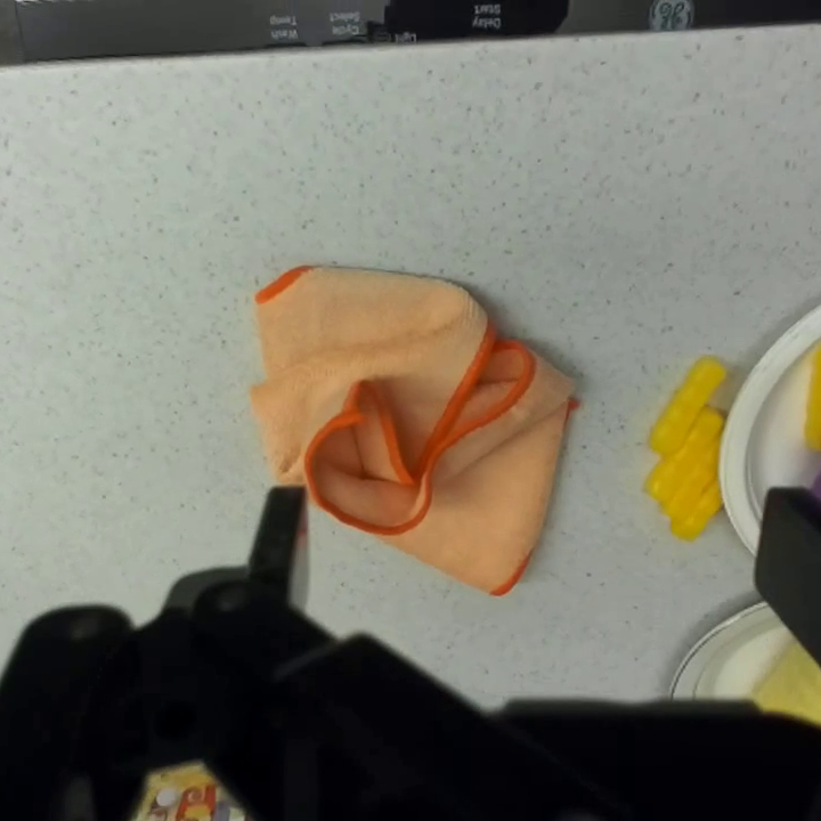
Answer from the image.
To reach the orange towel @ x=409, y=406, does the round white plate @ x=733, y=653 need to go left or right, judging by the image? Format: JSON
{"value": "left"}

Is the 8 centimeters finger gap wide enough to fit the orange towel @ x=409, y=406? Format: JSON
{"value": false}

To drag the orange towel @ x=409, y=406 across to the round white plate @ x=733, y=653, does it go up or down in the image? Format: JSON
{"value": "down"}

